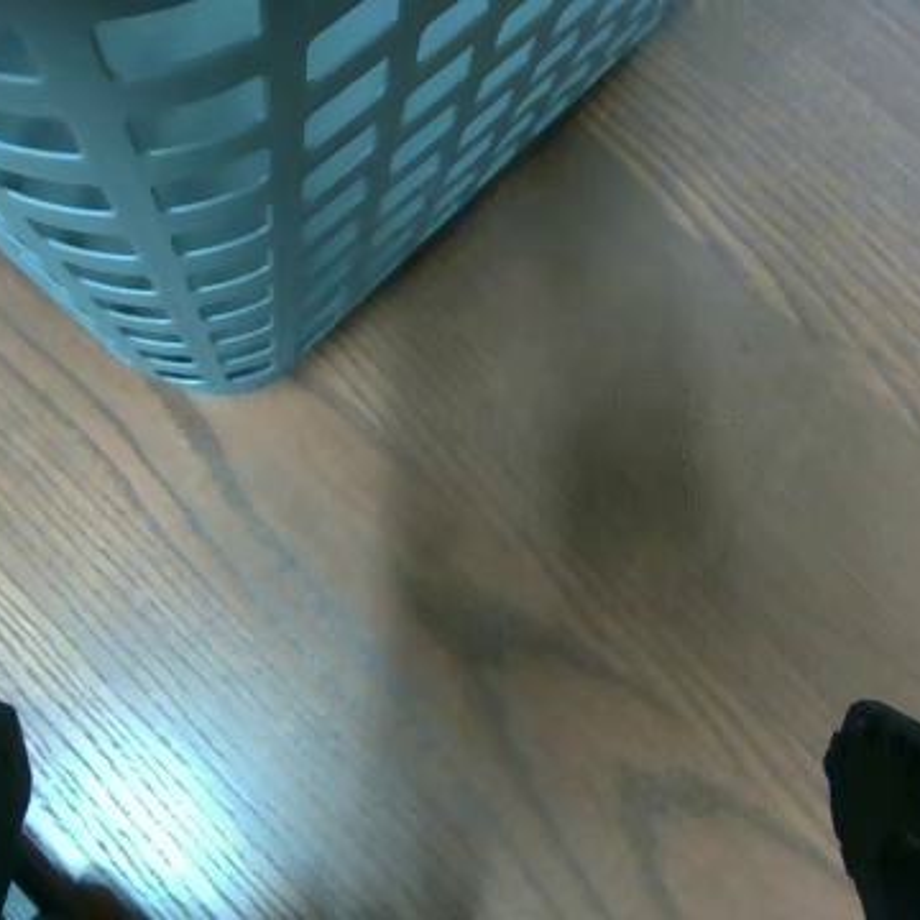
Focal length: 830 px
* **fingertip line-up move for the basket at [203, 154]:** left by 0.044m; up by 0.054m
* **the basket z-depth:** 0.168m
